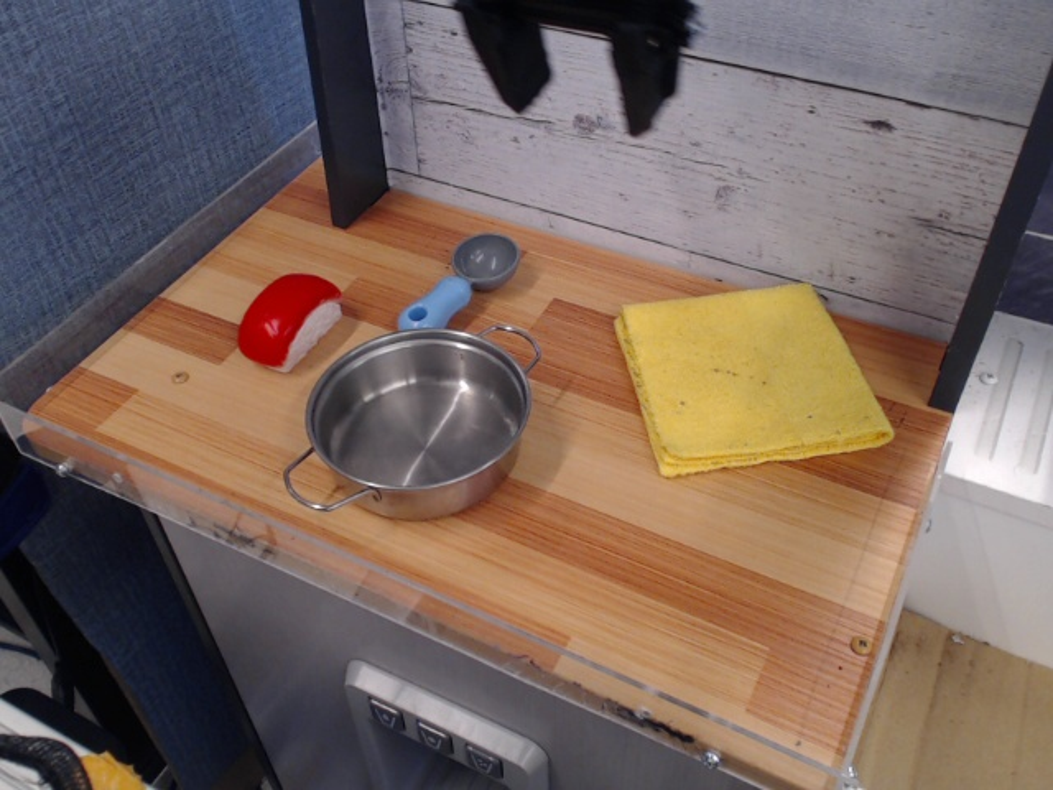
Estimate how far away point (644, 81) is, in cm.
34.9
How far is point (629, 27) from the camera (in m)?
0.333
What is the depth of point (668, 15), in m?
0.334
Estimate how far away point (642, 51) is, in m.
0.338
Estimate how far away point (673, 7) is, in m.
0.330
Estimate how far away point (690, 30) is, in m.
0.338
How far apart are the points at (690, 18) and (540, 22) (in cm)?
5.9
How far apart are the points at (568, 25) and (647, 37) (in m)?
0.037
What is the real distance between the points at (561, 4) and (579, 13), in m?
0.008
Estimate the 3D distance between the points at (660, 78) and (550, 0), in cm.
4.9
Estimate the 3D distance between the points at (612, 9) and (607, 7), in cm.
0.2
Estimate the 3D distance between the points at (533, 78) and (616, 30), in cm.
7.3
